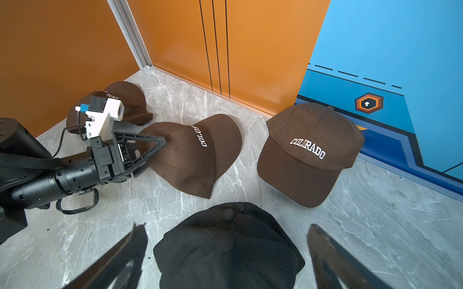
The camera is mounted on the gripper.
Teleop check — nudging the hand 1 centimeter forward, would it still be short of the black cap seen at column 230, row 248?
yes
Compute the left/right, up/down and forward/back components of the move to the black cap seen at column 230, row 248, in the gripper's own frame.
0.003 m to the right, 0.063 m down and 0.031 m forward
